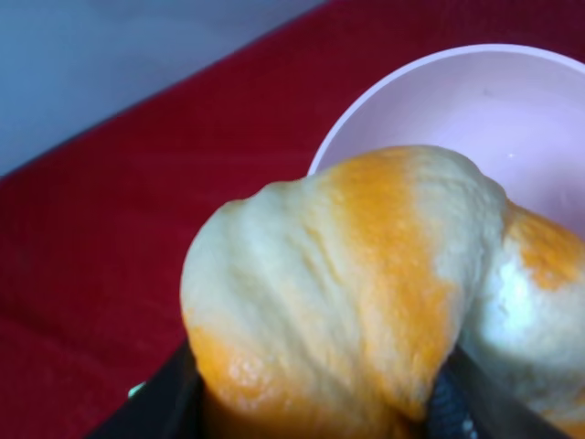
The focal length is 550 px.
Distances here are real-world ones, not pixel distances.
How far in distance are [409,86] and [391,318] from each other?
17.5cm

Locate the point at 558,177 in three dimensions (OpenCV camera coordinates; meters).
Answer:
(0.122, -0.021, 0.262)

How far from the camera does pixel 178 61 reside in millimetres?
320

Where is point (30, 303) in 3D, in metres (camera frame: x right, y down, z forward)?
(-0.165, 0.049, 0.346)

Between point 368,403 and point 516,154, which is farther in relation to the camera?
point 516,154

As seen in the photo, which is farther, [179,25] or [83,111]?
[83,111]

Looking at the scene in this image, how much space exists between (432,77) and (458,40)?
0.069 m

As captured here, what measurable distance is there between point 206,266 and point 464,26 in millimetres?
250

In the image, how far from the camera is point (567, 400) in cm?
10.6

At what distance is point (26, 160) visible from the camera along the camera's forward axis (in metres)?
0.352

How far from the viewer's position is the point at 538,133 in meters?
0.263

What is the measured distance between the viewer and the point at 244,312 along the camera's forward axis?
0.092 metres

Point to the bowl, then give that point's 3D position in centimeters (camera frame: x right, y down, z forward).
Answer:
(475, 110), at (8.5, -5.4, 26.7)

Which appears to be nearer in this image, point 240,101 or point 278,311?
point 278,311

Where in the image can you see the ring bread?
(366, 293)

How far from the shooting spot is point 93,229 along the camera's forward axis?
1.112 ft

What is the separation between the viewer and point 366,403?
88 millimetres

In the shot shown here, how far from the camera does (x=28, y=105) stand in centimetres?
31.0

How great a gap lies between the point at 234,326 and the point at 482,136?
0.220 metres
